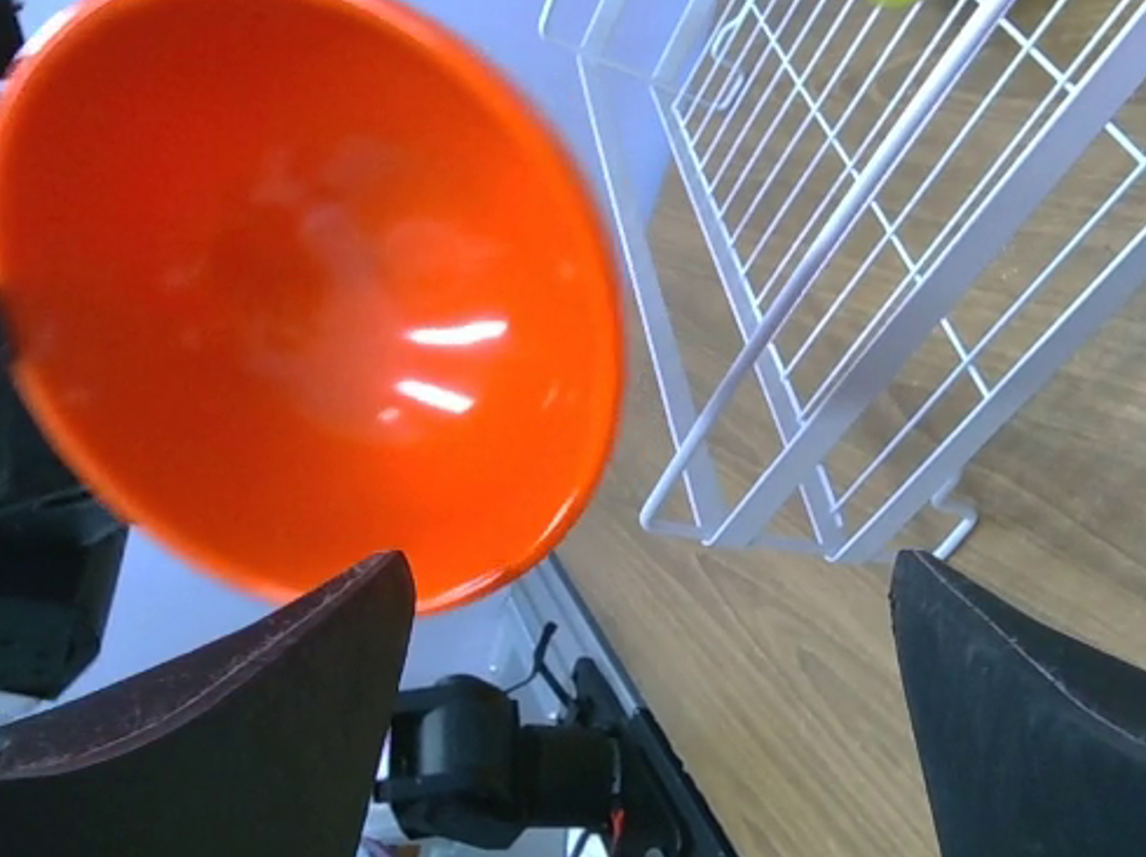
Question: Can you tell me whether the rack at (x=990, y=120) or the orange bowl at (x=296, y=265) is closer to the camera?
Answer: Closer: the orange bowl

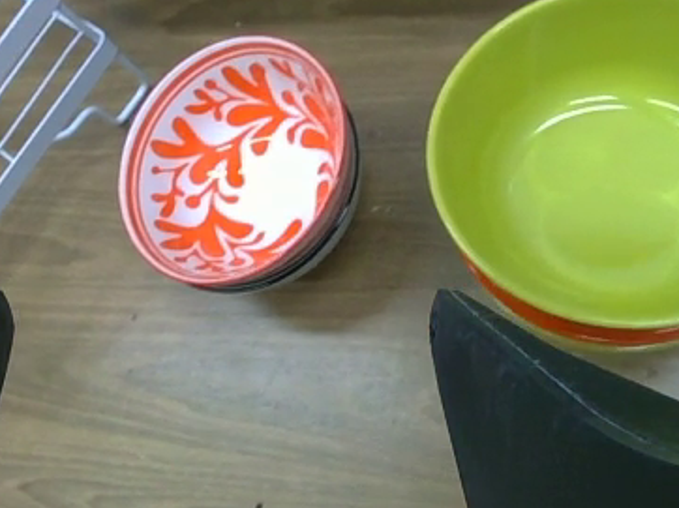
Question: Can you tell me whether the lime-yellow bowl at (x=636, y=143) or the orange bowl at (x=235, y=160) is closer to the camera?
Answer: Closer: the lime-yellow bowl

